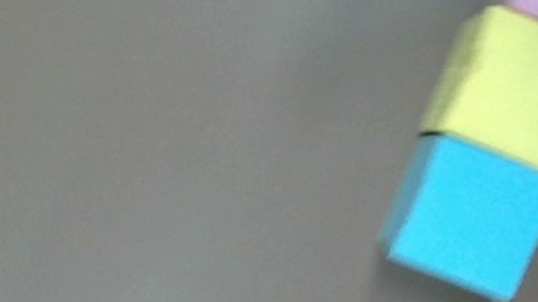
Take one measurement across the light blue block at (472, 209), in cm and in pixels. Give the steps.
True span ≈ 6.0 cm
Edge pixels: (445, 278), (495, 154)
Span in pixels = √((495 − 445)² + (278 − 154)²) = 134 px
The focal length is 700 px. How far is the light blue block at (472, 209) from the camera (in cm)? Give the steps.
Depth = focal length × true span / span in pixels = 700 × 6.0 / 134 = 31.3 cm
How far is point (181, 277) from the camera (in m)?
0.395
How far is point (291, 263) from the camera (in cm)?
38.7
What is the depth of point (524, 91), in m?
0.306
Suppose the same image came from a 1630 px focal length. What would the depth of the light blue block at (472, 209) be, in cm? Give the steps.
Depth = focal length × true span / span in pixels = 1630 × 6.0 / 134 = 73.0 cm
